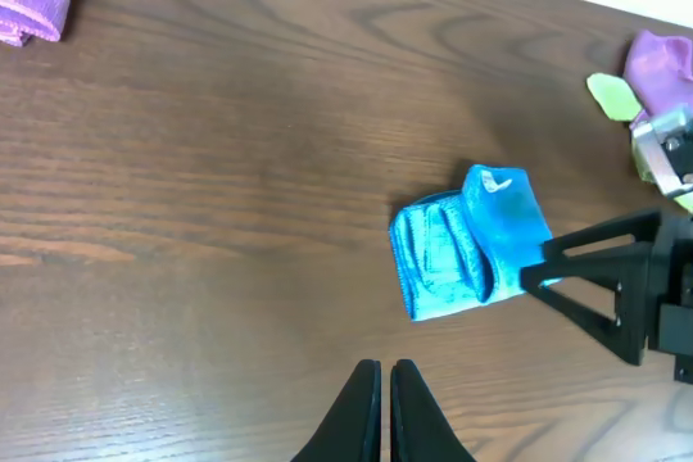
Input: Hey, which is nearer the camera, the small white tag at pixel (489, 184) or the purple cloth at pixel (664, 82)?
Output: The small white tag.
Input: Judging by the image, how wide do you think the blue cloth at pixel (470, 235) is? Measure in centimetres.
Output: Roughly 10.8 centimetres.
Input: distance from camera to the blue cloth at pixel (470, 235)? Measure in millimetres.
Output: Roughly 381 millimetres.
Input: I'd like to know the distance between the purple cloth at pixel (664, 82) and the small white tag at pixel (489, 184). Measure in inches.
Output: Roughly 13.4 inches.
